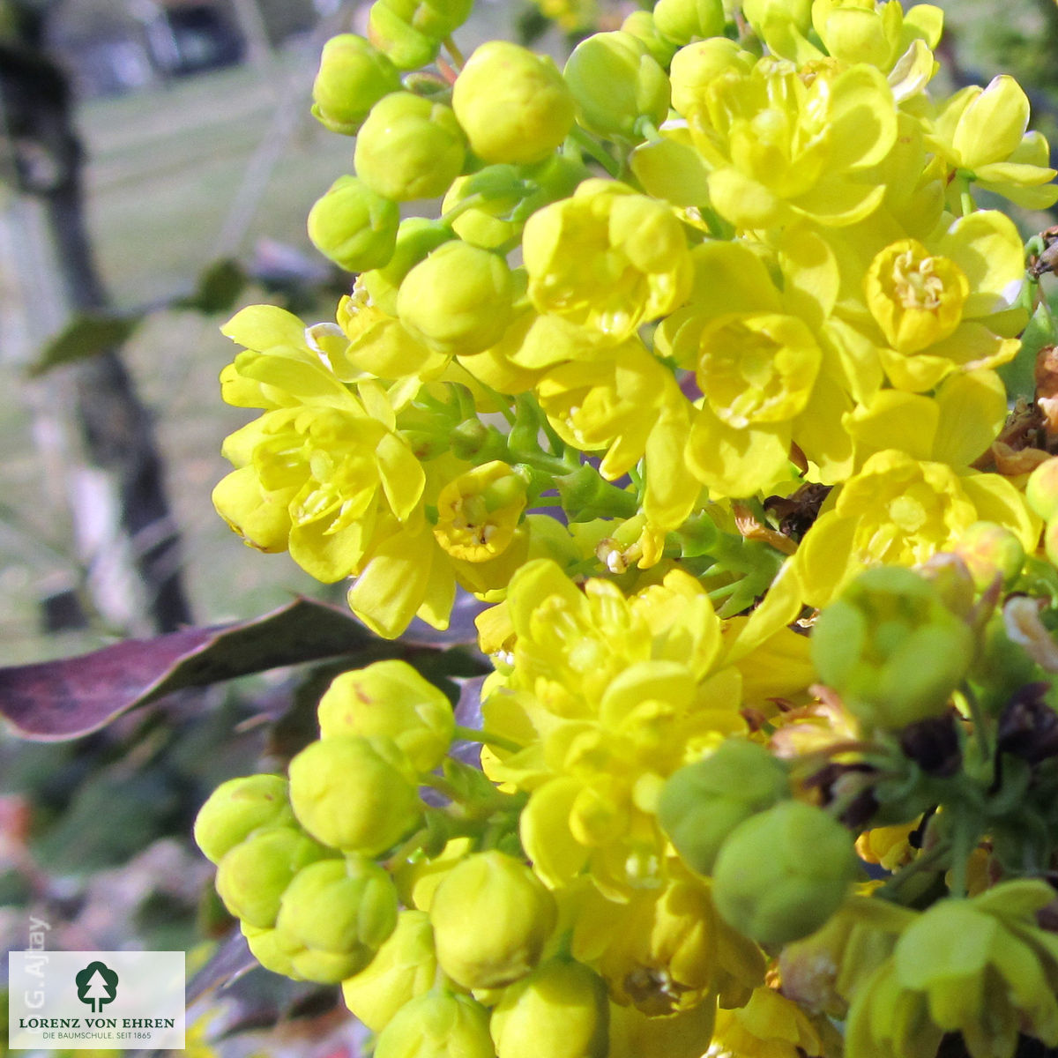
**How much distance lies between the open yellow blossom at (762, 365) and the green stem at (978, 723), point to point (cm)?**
1.8 cm.

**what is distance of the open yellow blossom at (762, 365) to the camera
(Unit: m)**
0.076 m.

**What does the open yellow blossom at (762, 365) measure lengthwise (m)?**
0.010 m.

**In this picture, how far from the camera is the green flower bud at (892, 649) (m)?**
0.065 m.

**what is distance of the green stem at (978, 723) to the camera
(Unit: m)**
0.068 m.

